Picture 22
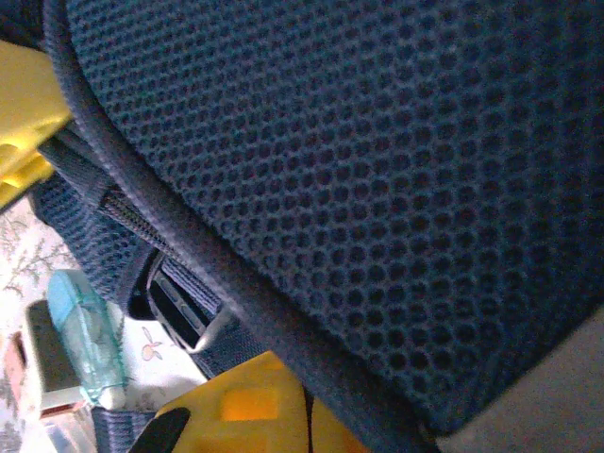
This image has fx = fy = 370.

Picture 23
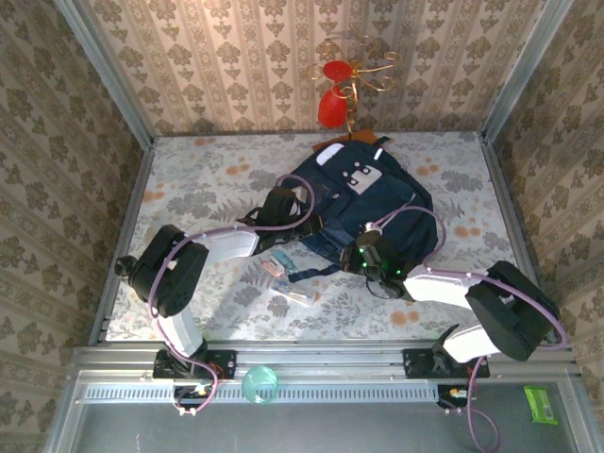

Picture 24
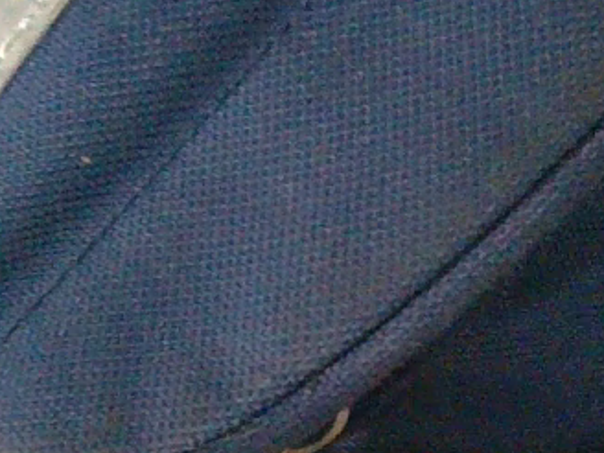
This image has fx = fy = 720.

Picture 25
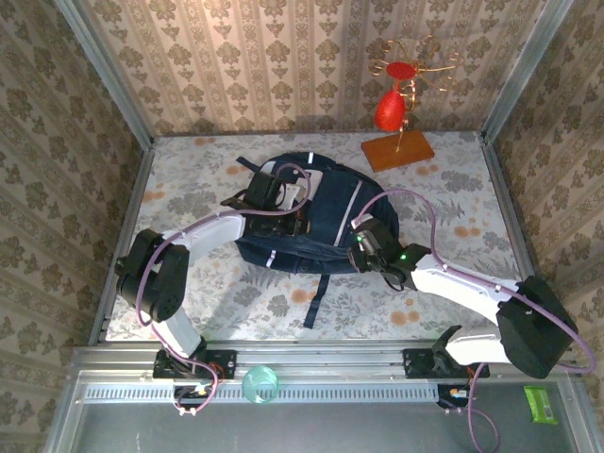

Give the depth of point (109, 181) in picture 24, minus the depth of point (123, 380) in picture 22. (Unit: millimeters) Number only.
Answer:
-116
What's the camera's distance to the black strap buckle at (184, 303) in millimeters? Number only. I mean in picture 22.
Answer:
119
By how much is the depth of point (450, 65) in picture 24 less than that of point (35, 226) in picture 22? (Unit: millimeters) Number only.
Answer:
207
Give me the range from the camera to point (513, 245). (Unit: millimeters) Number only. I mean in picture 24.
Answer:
69
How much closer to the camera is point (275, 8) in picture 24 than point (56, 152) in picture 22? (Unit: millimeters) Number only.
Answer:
37
